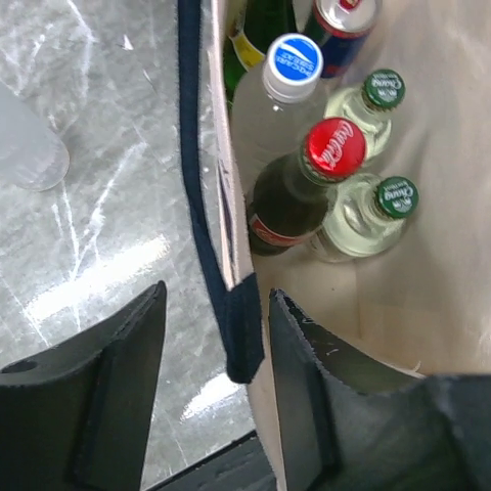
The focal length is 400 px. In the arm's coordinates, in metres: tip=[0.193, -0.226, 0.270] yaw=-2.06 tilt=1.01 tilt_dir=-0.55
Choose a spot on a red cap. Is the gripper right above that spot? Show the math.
Red cap: pixel (336, 147)
Going straight down, the gripper lands at: (208, 297)
Gap right in the picture ≈ 0.050 m
Gap up in the picture ≈ 0.063 m
Picture right, in the arm's axes = (cos(yaw), sin(yaw)) = (cos(-2.06), sin(-2.06)) = (-0.470, -0.883)
Picture up, in the arm's axes = (-sin(yaw), cos(yaw)) = (0.883, -0.470)
Move = gap right * picture right + gap up * picture up = 0.050 * (-0.470, -0.883) + 0.063 * (0.883, -0.470) = (0.032, -0.074) m
Target = tip + move = (0.193, -0.226) + (0.032, -0.074) = (0.225, -0.300) m
Distance to move = sqrt(0.032^2 + (-0.074)^2) = 0.081 m
Lined up (within 0.02 m)? 0.081 >= 0.02, so no
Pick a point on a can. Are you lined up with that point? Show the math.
Can: pixel (341, 25)
Going straight down, the gripper lands at: (208, 297)
Gap right in the picture ≈ 0.095 m
Gap up in the picture ≈ 0.203 m
Picture right, in the arm's axes = (cos(yaw), sin(yaw)) = (cos(-2.06), sin(-2.06)) = (-0.470, -0.883)
Picture up, in the arm's axes = (-sin(yaw), cos(yaw)) = (0.883, -0.470)
Move = gap right * picture right + gap up * picture up = 0.095 * (-0.470, -0.883) + 0.203 * (0.883, -0.470) = (0.135, -0.179) m
Target = tip + move = (0.193, -0.226) + (0.135, -0.179) = (0.328, -0.405) m
Distance to move = sqrt(0.135^2 + (-0.179)^2) = 0.224 m
Lined up (within 0.02 m)? 0.224 >= 0.02, so no
